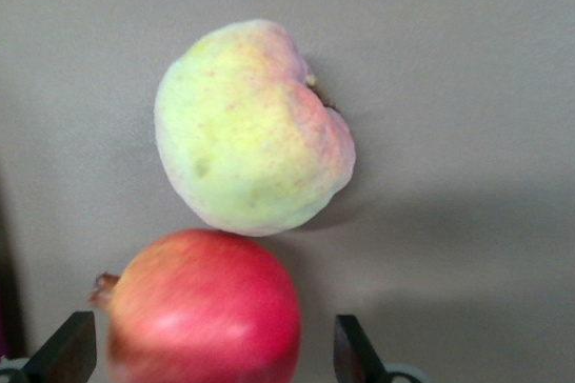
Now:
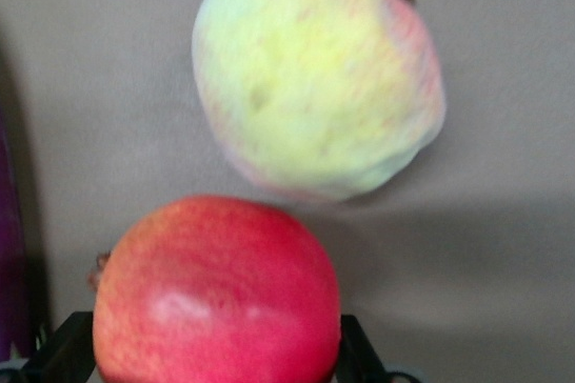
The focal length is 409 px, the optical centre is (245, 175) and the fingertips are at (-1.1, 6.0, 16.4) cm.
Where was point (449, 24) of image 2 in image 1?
[369, 77]
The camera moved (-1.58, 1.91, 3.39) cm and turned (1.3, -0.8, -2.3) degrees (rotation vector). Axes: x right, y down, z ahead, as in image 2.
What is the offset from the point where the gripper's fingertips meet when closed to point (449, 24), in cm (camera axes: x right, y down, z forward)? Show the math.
Match in image 1: (369, 77)
Lens distortion: small
With the camera's turn undone = (369, 77) rotated by (-1.3, 0.8, 2.3) degrees = (378, 92)
Disparity in x = 378 - 449 = -71 px
Pixels from centre = 378 - 245 = 133 px
Depth = (focal length * move right - pixels from centre * move ahead) / disparity = (409 * (-1.58) - 133 * 3.39) / (-71) = (-646.22 - 450.87) / (-71) = -1097.09 / (-71) = 15.5 cm
Right of the camera = (x - centre x) * depth / focal length = (449 - 245) * 15.5 / 409 = 7.7 cm
Down from the camera = (y - centre y) * depth / focal length = (24 - 175) * 15.5 / 409 = -5.7 cm
From the fingertips = (right, down, depth) - fingertips = (7.7, -5.7, 15.5) - (-1.1, 6.0, 16.4) = (8.8, -11.7, -0.9) cm
Between the fingers? no
